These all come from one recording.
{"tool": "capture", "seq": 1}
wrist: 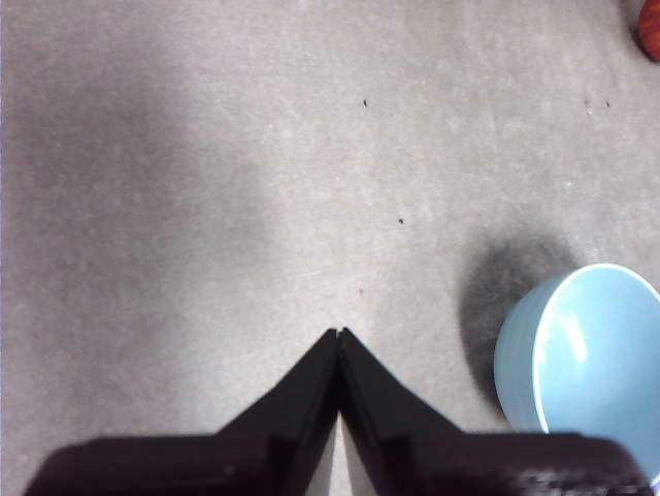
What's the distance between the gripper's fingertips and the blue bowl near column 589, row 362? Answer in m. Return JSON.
{"estimate_m": 0.260}
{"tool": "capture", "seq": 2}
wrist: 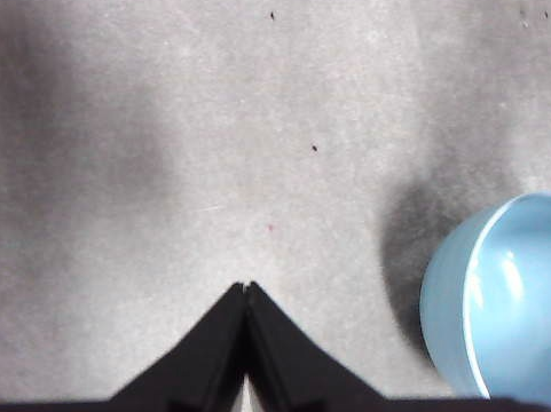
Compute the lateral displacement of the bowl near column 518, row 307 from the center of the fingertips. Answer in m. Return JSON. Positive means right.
{"right_m": 0.164}
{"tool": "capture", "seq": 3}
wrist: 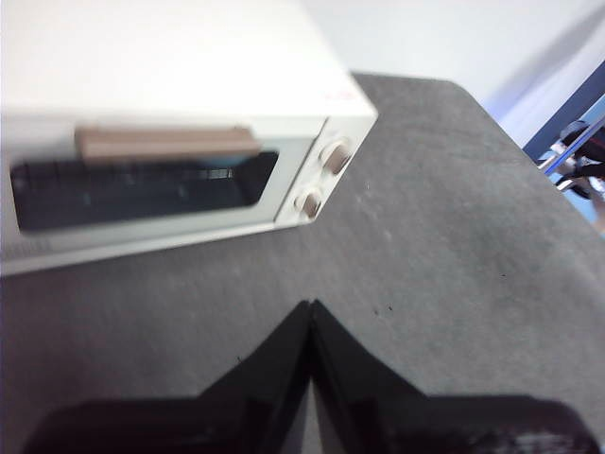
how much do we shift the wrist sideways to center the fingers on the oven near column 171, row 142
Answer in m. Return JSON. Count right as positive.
{"right_m": -0.104}
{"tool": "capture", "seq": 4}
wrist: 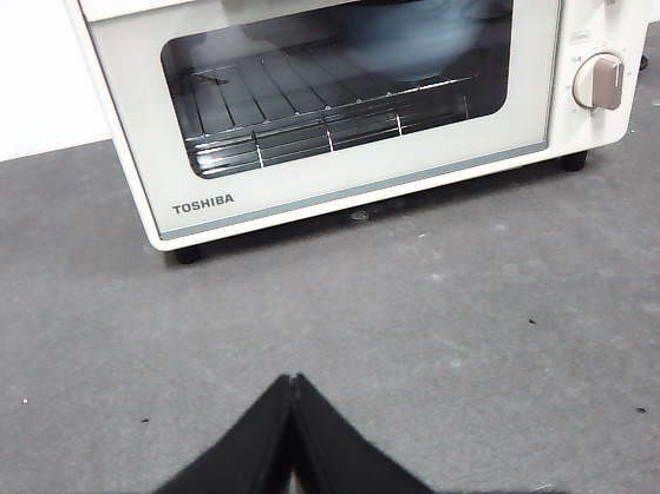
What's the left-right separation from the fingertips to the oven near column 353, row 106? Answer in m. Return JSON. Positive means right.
{"right_m": 0.040}
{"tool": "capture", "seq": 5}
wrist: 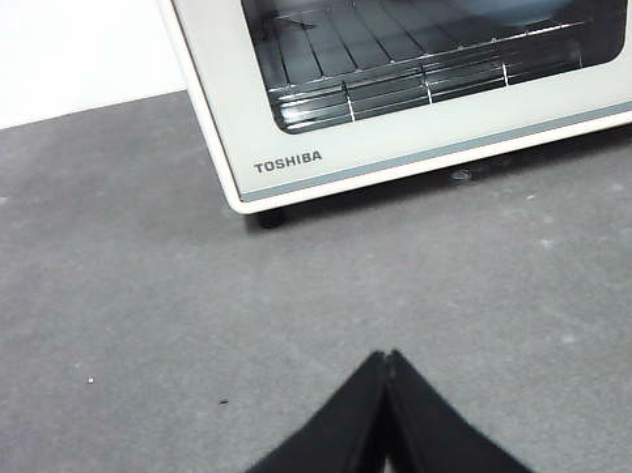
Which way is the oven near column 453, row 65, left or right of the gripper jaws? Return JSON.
{"estimate": "right"}
